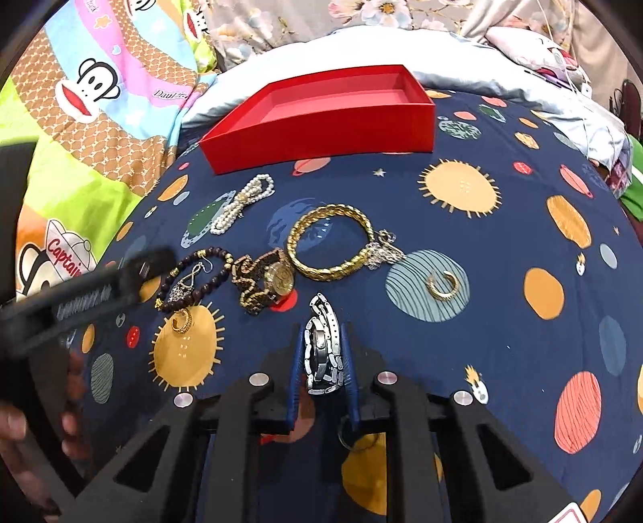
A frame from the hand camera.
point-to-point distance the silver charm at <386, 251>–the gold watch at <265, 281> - 8 cm
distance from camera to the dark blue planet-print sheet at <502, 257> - 13 cm
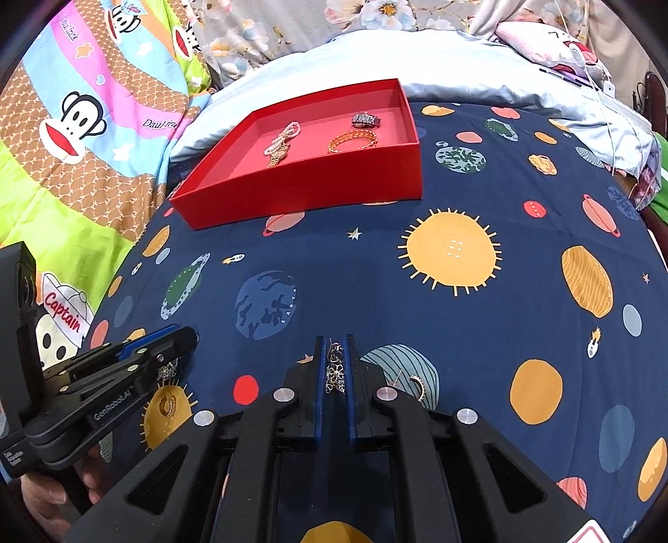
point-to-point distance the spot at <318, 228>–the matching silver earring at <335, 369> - 11 cm
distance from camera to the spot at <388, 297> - 15 cm
